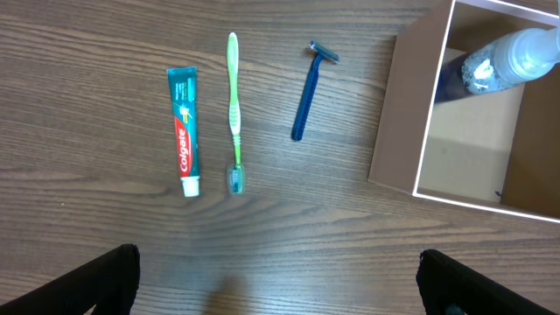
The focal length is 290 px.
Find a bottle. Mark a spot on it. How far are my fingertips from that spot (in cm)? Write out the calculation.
Where the fingertips would meet: at (278, 258), depth ≈ 9.5 cm
Bottle: at (518, 58), depth ≈ 23.0 cm
Forward = object depth − fingertip depth = 23.0 − 9.5 = 13.5 cm
Right of the fingertips ≈ 19.5 cm
Down from the fingertips ≈ -11.5 cm
Total distance = √(forward² + right² + down²) = √(13.5² + 19.5² + (-11.5)²) = 26.4 cm
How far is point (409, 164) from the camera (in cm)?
26.9
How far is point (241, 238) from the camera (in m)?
0.344
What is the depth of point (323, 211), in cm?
35.2
